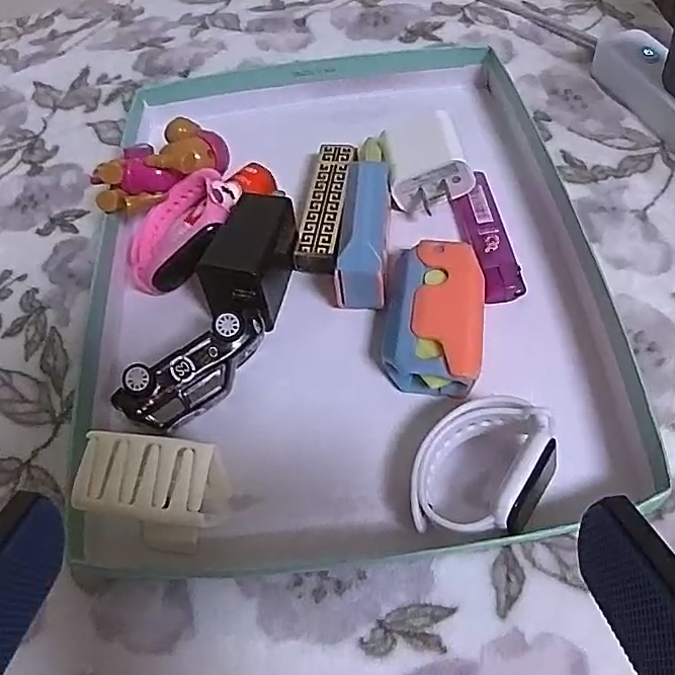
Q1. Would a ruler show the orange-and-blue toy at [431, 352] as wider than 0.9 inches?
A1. yep

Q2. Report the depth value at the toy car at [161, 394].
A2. 9.7 inches

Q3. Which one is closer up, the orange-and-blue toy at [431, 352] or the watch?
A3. the watch

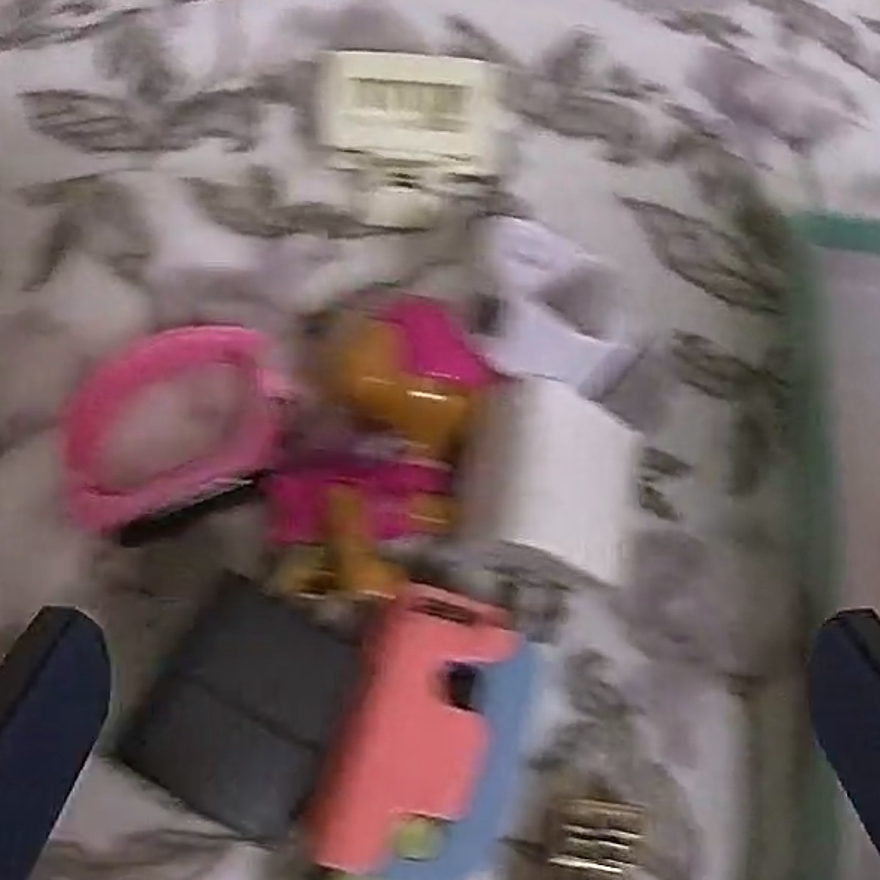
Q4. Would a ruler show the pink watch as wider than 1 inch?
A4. yep

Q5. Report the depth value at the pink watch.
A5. 8.3 inches

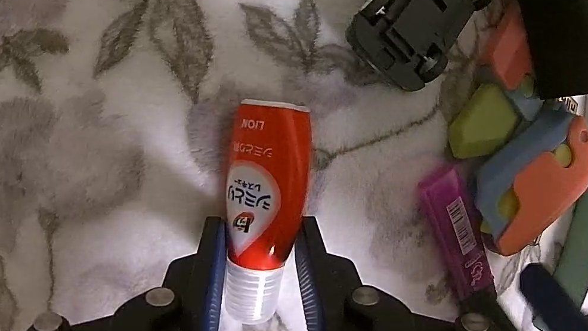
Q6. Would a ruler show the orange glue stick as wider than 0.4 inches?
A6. yep

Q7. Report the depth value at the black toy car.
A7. 4.3 inches

